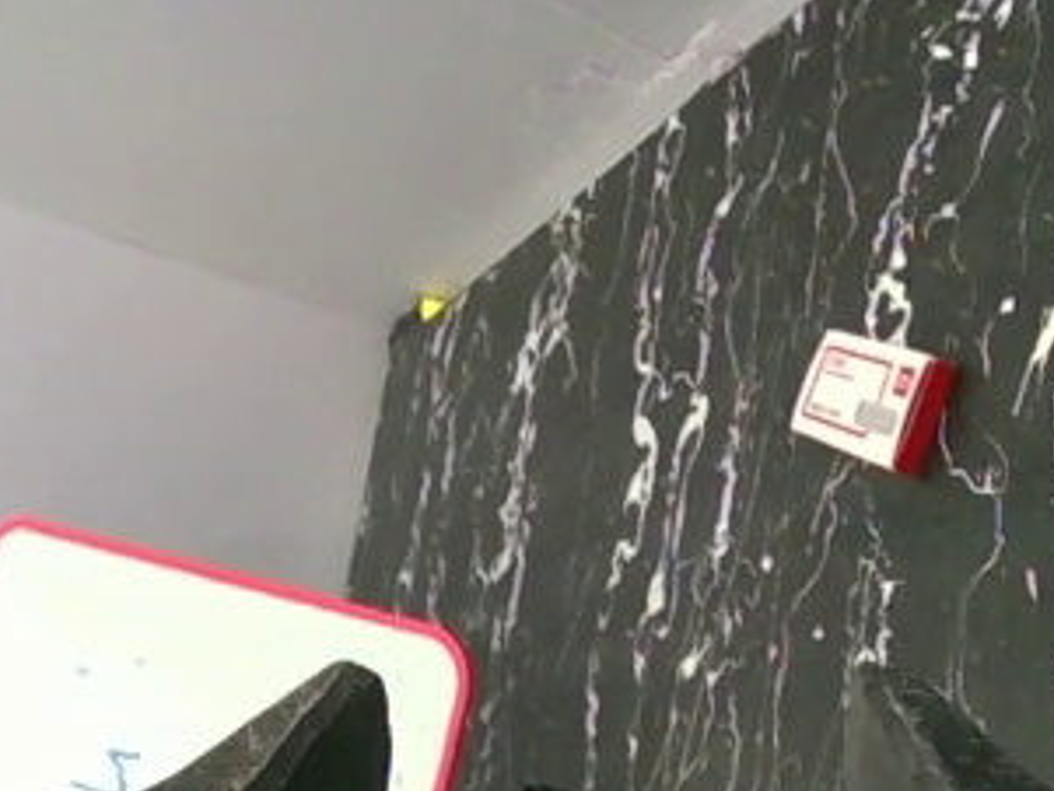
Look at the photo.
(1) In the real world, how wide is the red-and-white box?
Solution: 4.0cm, roughly.
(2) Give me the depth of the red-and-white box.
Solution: The depth is 50.8cm.
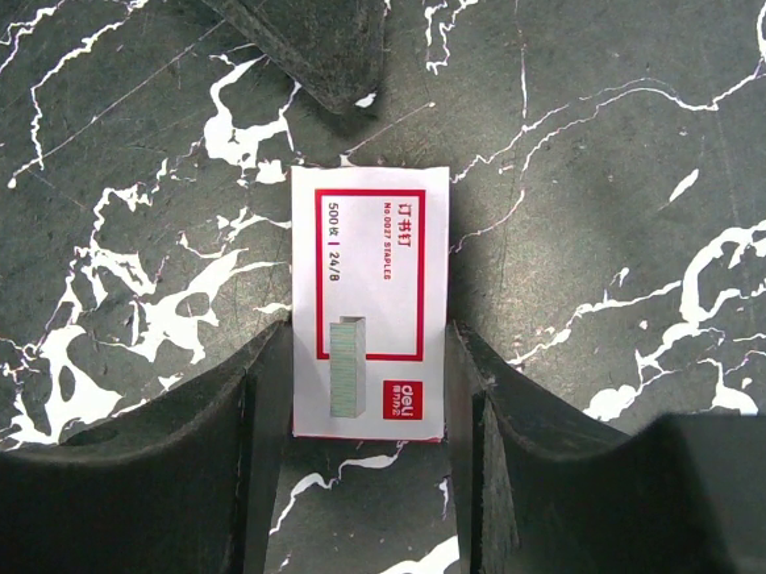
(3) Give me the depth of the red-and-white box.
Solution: The depth is 13.5cm.
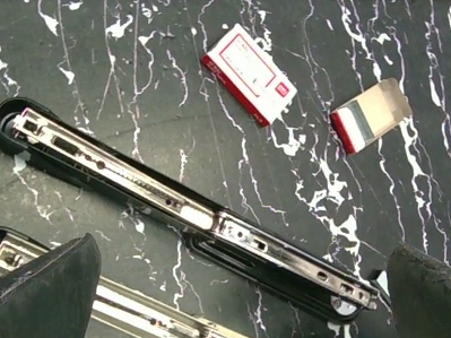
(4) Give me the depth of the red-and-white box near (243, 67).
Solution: The depth is 35.6cm.
